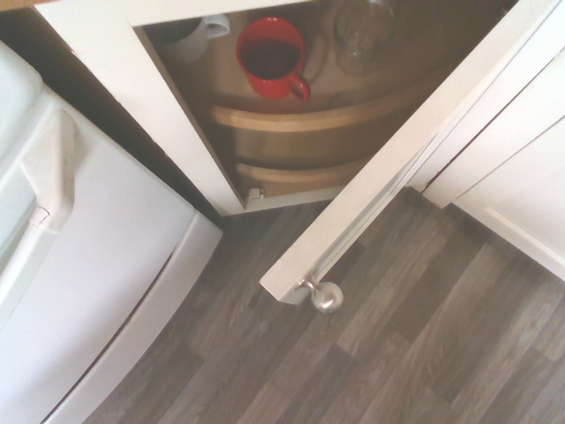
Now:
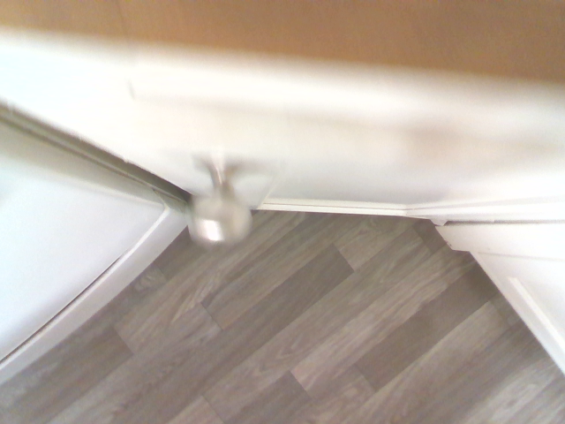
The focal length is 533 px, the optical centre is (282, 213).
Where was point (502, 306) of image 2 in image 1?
[498, 244]
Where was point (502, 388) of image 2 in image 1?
[521, 313]
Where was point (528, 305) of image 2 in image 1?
[508, 228]
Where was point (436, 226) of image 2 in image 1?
[422, 193]
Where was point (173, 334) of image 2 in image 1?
[232, 336]
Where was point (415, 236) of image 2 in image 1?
[407, 206]
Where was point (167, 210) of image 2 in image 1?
[197, 213]
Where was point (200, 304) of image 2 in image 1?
[248, 306]
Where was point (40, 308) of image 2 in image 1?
[123, 288]
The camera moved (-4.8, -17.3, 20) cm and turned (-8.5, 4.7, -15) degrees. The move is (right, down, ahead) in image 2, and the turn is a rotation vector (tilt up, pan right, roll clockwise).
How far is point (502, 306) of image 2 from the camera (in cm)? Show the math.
In image 1: (498, 244)
Lens distortion: small
Without the rotation = (498, 244) rotated by (8.5, -4.7, 15) degrees = (444, 213)
Parallax in y = 213 - 306 = -93 px
Pixels from centre = 213 - 213 = 0 px
Depth = (focal length * move down - pixels from centre * move ahead) / parallax = (533 * (-17.3) - 0 * 20) / (-93) = (-9220.9 - 0) / (-93) = -9220.9 / (-93) = 99.1 cm
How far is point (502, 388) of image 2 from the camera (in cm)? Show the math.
In image 1: (521, 313)
Lens distortion: small
Without the rotation = (521, 313) rotated by (8.5, -4.7, 15) degrees = (444, 281)
Parallax in y = 281 - 388 = -107 px
Pixels from centre = 281 - 213 = 68 px
Depth = (focal length * move down - pixels from centre * move ahead) / parallax = (533 * (-17.3) - 68 * 20) / (-107) = (-9220.9 - 1360) / (-107) = -10580.9 / (-107) = 98.9 cm
